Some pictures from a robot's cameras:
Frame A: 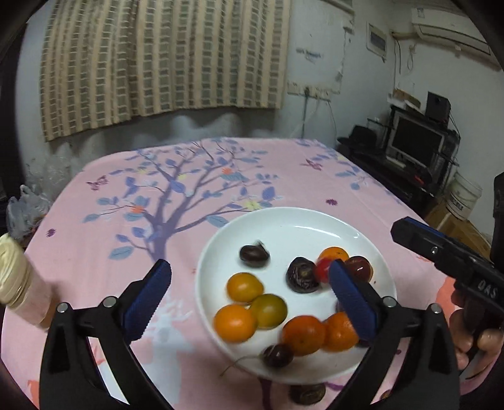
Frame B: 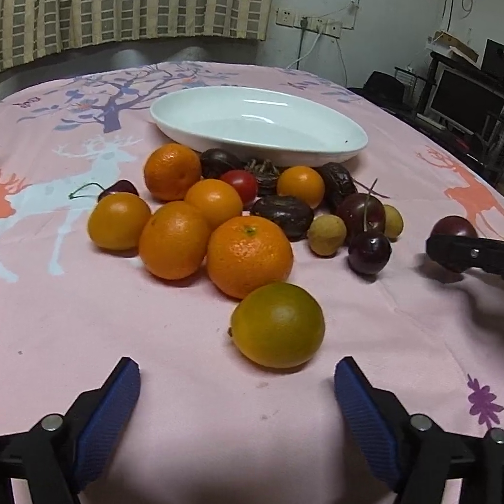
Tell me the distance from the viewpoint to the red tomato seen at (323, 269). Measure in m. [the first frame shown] 0.209m.
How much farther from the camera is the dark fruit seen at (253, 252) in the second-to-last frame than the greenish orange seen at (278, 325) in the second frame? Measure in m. 0.119m.
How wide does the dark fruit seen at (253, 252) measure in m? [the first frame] 0.037m.
